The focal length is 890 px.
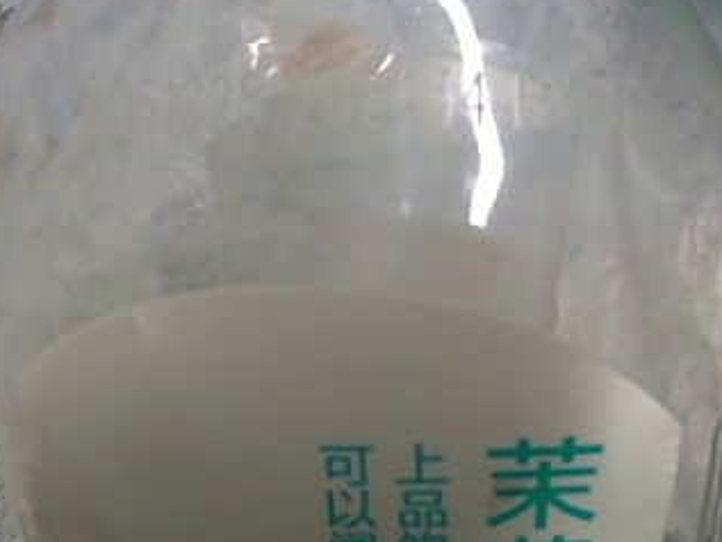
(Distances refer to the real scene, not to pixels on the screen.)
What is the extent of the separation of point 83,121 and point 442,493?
0.115 ft

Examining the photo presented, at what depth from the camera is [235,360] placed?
5.4 cm

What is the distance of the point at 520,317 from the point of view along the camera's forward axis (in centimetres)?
5.3

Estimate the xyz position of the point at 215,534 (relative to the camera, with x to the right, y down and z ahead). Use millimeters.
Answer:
(-10, 18, 59)

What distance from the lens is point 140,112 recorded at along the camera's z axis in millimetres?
60

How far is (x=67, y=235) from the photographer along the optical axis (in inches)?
2.42

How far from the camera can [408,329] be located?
52mm

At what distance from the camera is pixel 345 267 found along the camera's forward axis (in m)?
0.053

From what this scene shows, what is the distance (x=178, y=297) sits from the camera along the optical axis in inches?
2.16

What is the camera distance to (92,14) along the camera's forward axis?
0.207ft

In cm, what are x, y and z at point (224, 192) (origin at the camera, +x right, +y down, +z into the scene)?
(-0.8, -0.5, 5.6)

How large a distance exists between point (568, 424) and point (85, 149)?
3.7 centimetres

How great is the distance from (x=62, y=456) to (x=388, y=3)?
0.119 feet

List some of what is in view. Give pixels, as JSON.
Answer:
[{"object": "clear bottle", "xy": [363, 490]}]

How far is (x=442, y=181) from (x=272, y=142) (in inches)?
0.42
